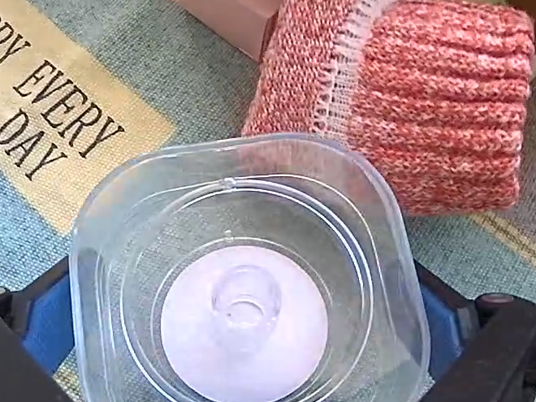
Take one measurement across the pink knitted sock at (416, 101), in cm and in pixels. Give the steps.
True size ≈ 7.5 cm
Edge pixels: (259, 69), (525, 124)
Size in pixels = √((525 - 259)² + (124 - 69)²) = 272 px
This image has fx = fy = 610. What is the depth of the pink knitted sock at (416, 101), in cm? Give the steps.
Distance from the camera = focal length × true size / size in pixels = 610 × 7.5 / 272 = 16.8 cm
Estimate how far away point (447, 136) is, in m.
0.149
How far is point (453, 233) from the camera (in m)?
0.188
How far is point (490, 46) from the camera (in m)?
0.146
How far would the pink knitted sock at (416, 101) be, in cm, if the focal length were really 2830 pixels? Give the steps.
Distance from the camera = focal length × true size / size in pixels = 2830 × 7.5 / 272 = 78.0 cm
